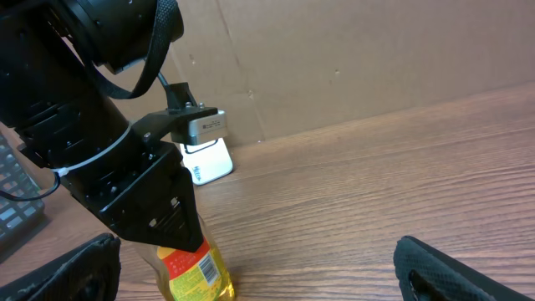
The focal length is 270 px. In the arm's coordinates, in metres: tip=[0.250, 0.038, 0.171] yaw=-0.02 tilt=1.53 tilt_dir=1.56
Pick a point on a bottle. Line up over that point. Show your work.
Bottle: pixel (192, 272)
Going straight down, the gripper lands: below the image
Offset right in the image ≈ -0.103 m
Offset up in the image ≈ 0.097 m
Image right, in the arm's axes = (cos(yaw), sin(yaw)) = (cos(-0.02), sin(-0.02)) = (1.000, -0.020)
Image up, in the arm's axes = (-sin(yaw), cos(yaw)) = (0.020, 1.000)
Move = offset right × image right + offset up × image up = -0.103 × (1.000, -0.020) + 0.097 × (0.020, 1.000) = (-0.101, 0.099) m
Goal = tip + move = (0.250, 0.038) + (-0.101, 0.099) = (0.149, 0.137) m
Distance to move = √((-0.101)² + 0.099²) = 0.141 m
Lined up already (within 0.02 m)? 0.141 ≥ 0.02, so no
